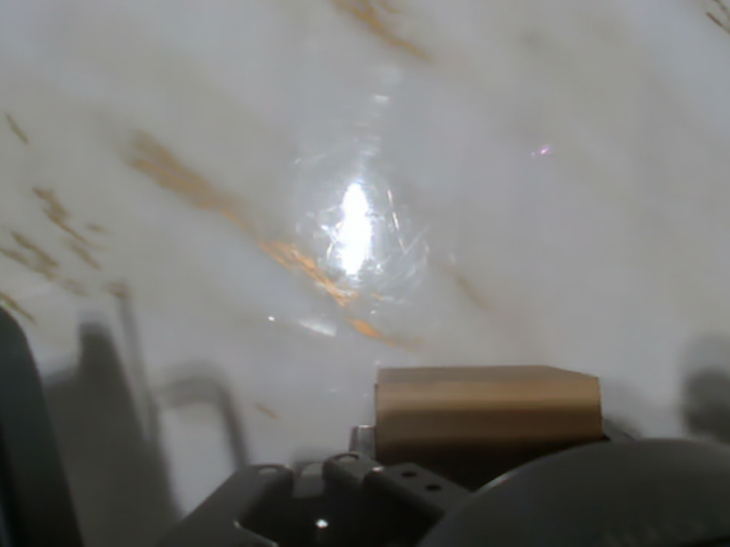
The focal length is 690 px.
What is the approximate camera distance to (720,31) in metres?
0.260

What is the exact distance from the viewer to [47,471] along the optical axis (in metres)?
0.098

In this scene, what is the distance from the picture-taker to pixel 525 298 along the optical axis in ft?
0.827

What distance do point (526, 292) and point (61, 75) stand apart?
7.56 inches

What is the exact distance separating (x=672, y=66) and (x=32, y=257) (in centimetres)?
24.8

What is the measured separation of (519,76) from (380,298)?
0.098 metres

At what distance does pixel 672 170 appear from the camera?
25.6cm

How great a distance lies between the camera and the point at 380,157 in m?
0.256

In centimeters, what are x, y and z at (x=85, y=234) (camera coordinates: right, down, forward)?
(-10.3, -1.4, 25.4)

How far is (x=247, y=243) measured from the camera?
0.254 m

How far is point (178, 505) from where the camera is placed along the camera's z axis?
247mm

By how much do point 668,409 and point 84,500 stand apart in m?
0.212

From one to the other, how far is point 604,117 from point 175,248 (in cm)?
16.6

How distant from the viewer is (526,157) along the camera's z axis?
10.09 inches

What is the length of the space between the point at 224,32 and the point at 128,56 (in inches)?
1.47

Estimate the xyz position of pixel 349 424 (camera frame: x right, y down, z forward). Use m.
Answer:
(-0.006, 0.055, 0.249)

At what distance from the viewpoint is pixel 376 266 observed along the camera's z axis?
25.3 cm

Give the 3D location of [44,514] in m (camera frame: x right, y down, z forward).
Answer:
(-0.044, 0.033, 0.095)
